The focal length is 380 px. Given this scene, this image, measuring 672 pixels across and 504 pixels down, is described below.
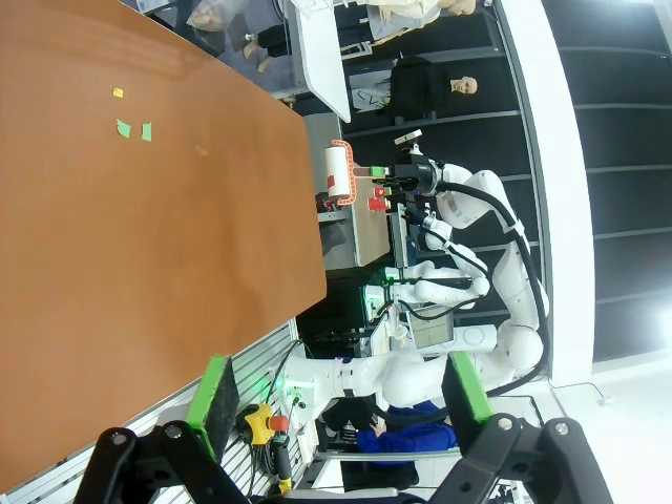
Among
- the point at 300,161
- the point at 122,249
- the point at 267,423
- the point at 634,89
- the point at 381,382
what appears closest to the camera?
the point at 122,249

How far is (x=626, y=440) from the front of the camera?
2.334 meters

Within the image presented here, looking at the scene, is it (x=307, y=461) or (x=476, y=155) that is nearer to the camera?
(x=307, y=461)

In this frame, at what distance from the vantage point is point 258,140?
0.851 metres

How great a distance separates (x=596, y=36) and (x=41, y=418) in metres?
4.670

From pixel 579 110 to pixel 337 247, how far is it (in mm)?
2889

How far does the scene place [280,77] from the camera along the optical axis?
249.5 centimetres

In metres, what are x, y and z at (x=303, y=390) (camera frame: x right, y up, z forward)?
(-0.087, -0.363, 1.000)

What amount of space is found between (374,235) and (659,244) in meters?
3.306

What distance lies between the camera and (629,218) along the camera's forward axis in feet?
10.219

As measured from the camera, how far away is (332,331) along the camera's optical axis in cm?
210.6

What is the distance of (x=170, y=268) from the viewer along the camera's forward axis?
0.521 metres

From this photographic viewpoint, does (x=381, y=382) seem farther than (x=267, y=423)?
Yes

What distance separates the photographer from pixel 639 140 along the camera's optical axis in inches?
114.88

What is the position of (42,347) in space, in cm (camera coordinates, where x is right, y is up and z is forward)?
(-29.3, -8.9, 29.3)

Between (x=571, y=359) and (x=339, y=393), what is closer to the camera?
(x=339, y=393)

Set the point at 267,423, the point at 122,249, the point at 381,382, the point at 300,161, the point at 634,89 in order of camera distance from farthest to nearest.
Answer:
the point at 634,89, the point at 300,161, the point at 381,382, the point at 267,423, the point at 122,249

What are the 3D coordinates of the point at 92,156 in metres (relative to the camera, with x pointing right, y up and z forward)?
(-0.294, 0.122, 0.385)

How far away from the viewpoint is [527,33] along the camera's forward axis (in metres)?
3.015

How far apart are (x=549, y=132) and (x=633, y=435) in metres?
2.962

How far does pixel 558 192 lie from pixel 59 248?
12.785 ft

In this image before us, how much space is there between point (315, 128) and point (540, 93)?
2.496 metres

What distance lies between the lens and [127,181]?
0.443 meters
